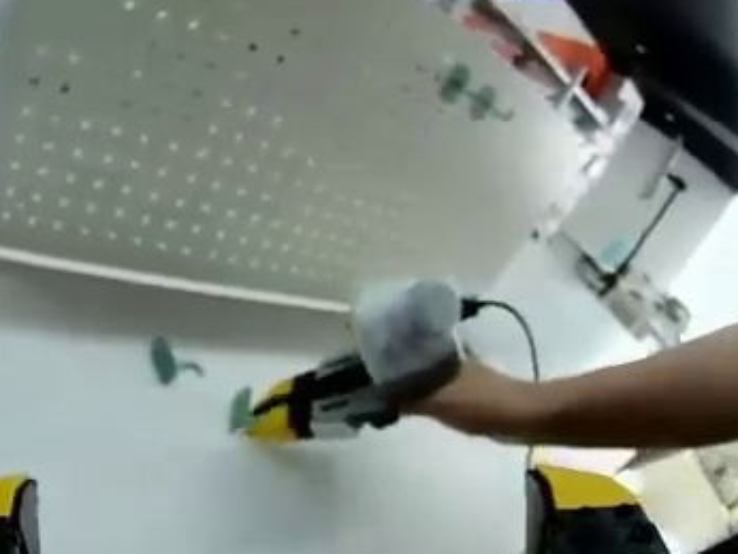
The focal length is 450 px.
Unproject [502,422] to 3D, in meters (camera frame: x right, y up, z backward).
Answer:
(0.099, -0.104, -0.307)

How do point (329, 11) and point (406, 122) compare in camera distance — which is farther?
point (406, 122)

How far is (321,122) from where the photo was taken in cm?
39.1

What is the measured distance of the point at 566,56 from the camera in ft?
12.533

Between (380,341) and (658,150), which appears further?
(658,150)

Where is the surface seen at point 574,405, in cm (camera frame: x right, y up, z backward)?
(15.5, -9.3, -30.0)

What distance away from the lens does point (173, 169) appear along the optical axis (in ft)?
1.160

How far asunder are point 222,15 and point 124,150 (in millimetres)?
136

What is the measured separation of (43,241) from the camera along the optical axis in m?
0.331

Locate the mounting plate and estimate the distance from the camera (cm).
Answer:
[229,109], 34.2 cm

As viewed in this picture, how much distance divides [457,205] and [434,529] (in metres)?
0.372

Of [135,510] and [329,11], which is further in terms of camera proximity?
[329,11]

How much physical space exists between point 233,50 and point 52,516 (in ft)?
1.179

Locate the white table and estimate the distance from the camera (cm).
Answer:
(58, 493), 21.6 cm

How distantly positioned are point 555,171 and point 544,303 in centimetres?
70.0

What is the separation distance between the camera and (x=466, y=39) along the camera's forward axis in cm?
39.8

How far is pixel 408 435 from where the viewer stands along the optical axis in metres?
0.475

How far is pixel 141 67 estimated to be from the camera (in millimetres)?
281

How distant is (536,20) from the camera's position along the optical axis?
3.428 meters
